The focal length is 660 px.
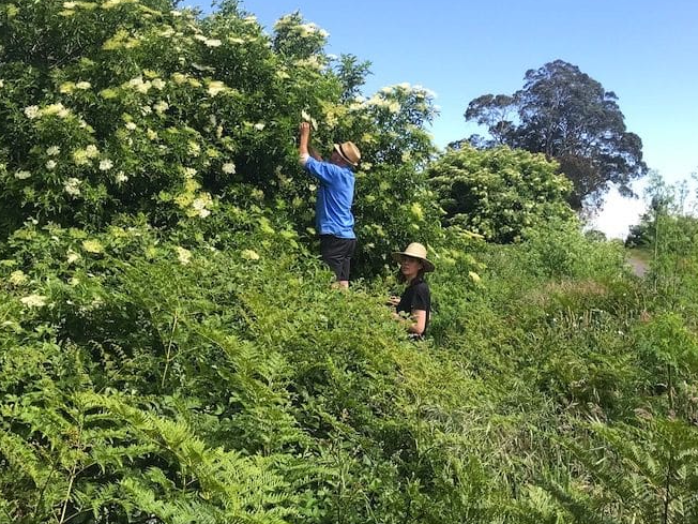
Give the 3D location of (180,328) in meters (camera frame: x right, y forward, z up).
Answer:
(-0.79, 3.19, -0.31)

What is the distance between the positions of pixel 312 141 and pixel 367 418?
4549mm

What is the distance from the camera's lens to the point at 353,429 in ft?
10.2

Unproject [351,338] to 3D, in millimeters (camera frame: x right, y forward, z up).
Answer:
(17, 3694, -411)

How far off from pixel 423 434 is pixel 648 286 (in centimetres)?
572

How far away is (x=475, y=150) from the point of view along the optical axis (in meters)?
18.5

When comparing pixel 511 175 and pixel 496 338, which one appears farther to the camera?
pixel 511 175

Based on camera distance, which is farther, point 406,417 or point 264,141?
point 264,141

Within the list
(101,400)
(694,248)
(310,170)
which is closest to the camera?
(101,400)

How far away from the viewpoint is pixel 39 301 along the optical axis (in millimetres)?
3473

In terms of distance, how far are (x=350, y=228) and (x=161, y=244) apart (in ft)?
6.37

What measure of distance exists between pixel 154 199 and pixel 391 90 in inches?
153

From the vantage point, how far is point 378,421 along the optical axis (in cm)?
296

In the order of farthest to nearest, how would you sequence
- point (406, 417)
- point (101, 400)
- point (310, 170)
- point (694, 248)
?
point (694, 248)
point (310, 170)
point (406, 417)
point (101, 400)

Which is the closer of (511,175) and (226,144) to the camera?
(226,144)

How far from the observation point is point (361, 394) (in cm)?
328

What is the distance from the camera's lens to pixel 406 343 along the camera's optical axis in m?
4.42

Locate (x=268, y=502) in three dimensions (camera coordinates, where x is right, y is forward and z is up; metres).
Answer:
(-0.24, 2.05, -0.71)

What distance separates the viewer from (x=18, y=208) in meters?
5.10

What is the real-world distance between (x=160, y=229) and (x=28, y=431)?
108 inches

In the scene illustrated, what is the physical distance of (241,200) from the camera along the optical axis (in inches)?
257

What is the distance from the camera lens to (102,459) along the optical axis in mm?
2232

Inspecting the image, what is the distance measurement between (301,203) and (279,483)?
4857 mm
